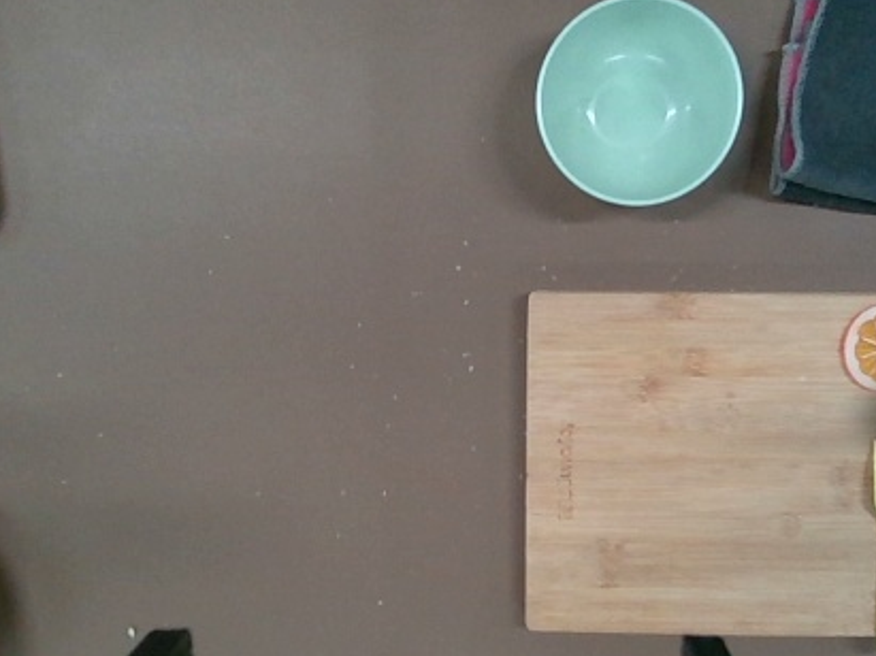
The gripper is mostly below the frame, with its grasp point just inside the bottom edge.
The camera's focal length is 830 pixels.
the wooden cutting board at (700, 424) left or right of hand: right
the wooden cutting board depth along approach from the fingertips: 15.0 inches
